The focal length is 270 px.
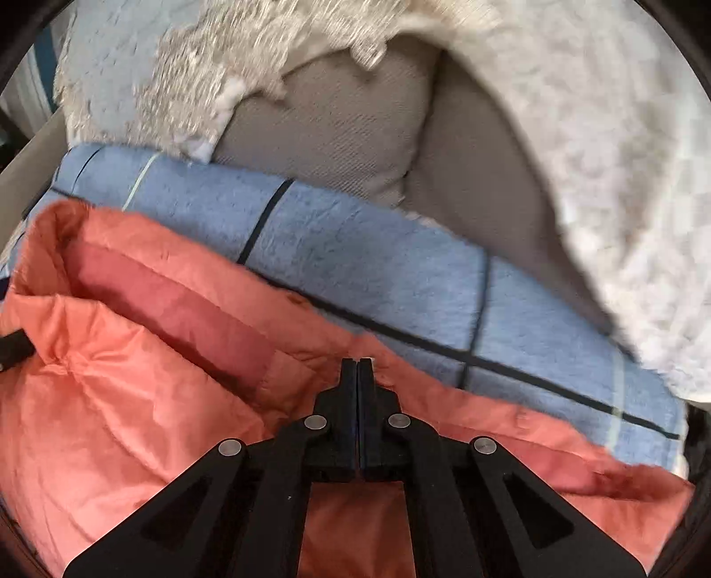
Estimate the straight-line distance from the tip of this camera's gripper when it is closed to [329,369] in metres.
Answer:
0.013

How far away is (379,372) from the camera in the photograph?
13.2cm

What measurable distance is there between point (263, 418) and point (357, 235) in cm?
12.9

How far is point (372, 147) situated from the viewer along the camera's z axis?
177mm

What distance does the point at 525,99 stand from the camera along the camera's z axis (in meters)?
0.100

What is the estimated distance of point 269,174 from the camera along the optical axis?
197mm

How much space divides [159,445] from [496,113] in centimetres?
25.3

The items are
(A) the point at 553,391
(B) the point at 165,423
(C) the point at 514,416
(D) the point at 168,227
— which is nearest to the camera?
(B) the point at 165,423

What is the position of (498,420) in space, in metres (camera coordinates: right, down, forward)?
(0.074, 0.064, 0.115)

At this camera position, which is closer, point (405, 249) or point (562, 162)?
point (562, 162)

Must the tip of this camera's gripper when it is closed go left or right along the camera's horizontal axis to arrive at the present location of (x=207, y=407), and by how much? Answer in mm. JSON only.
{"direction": "left", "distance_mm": 66}

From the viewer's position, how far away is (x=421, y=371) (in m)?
0.134

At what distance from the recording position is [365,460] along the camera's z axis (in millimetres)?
69

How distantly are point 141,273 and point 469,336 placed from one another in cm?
20.5

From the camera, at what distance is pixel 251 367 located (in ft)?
0.407

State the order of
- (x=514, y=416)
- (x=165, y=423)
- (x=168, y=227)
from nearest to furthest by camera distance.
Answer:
(x=165, y=423) → (x=514, y=416) → (x=168, y=227)

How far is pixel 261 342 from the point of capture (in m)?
0.129

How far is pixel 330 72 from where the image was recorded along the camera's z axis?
12.1 cm

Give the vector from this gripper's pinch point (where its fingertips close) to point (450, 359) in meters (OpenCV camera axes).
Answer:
(0.056, 0.001, 0.022)

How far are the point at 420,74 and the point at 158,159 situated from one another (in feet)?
0.848

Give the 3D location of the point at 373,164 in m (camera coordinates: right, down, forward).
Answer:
(0.015, -0.101, 0.191)

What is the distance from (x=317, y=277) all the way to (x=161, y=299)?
0.096m

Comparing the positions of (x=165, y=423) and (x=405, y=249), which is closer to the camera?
(x=165, y=423)

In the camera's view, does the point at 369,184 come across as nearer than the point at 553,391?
No

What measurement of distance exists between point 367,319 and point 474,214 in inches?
4.29

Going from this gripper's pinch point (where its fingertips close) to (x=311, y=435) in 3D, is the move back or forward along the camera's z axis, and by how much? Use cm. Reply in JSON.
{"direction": "back", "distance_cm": 5.7}

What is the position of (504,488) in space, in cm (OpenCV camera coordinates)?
(3.9, 4.9, 4.9)
